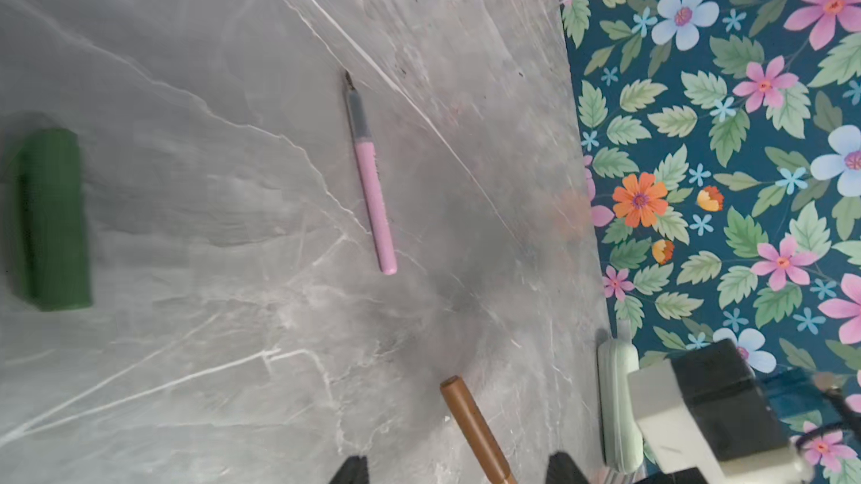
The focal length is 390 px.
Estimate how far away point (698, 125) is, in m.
0.605
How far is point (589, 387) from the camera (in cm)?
54.5
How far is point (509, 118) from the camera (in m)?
0.438
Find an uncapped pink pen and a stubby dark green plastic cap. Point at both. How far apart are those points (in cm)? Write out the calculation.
Uncapped pink pen: at (373, 199), depth ≈ 24.6 cm
Stubby dark green plastic cap: at (51, 218), depth ≈ 12.5 cm
Difference across the image ≈ 8.0 cm
Depth difference = 24.6 - 12.5 = 12.1 cm
Straight-line distance = √(difference across the image² + depth difference²) = √(8.0² + 12.1²) = 14.5 cm
